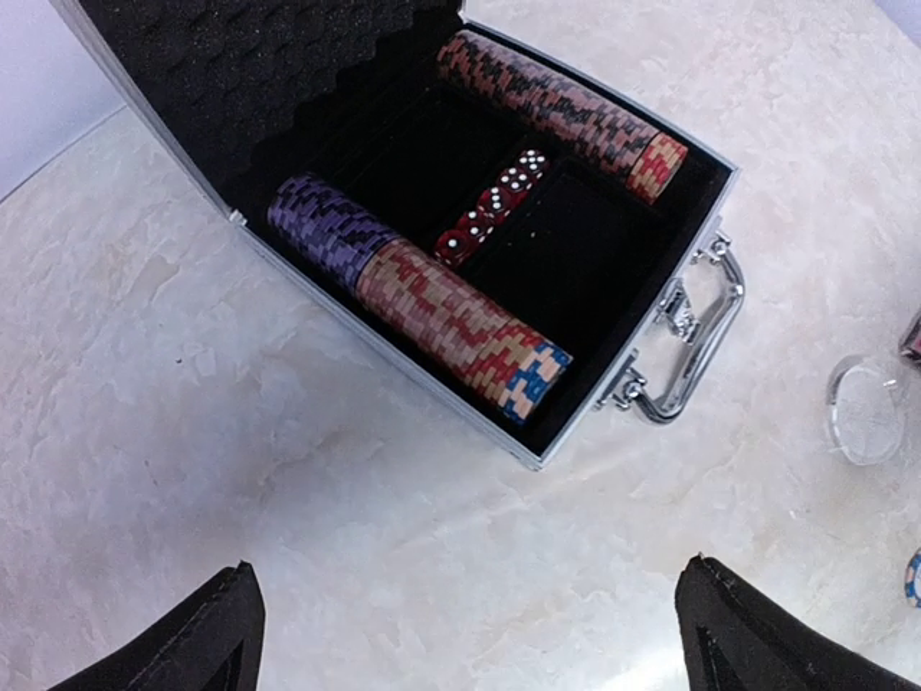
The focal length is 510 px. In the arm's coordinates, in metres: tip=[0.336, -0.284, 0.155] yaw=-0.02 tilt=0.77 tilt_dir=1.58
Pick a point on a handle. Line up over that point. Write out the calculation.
Handle: at (701, 337)
Spot straight below the gripper: (476, 545)
Gap right in the picture ≈ 0.122 m
Gap up in the picture ≈ 0.098 m
Picture right, in the arm's axes = (cos(yaw), sin(yaw)) = (cos(-0.02), sin(-0.02)) = (1.000, -0.020)
Picture up, in the arm's axes = (-sin(yaw), cos(yaw)) = (0.020, 1.000)
Move = gap right * picture right + gap up * picture up = 0.122 * (1.000, -0.020) + 0.098 * (0.020, 1.000) = (0.124, 0.096) m
New position = tip + move = (0.336, -0.284) + (0.124, 0.096) = (0.460, -0.188) m
Length of the move = sqrt(0.124^2 + 0.096^2) = 0.157 m
Lined up already (within 0.02 m)? 0.157 >= 0.02, so no
